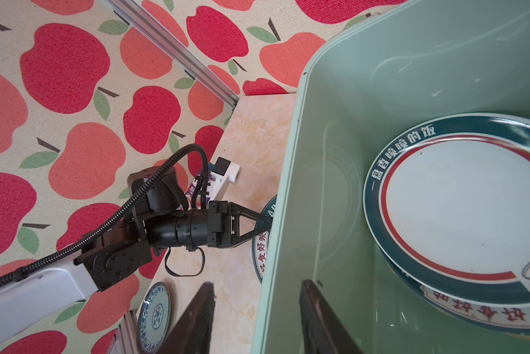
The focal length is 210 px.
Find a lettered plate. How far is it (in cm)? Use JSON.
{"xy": [461, 189], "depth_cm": 23.3}
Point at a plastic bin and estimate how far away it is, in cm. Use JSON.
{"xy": [459, 52], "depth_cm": 18.4}
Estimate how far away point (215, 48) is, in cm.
54.9
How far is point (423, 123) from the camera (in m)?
0.262
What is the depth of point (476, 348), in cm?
20.8
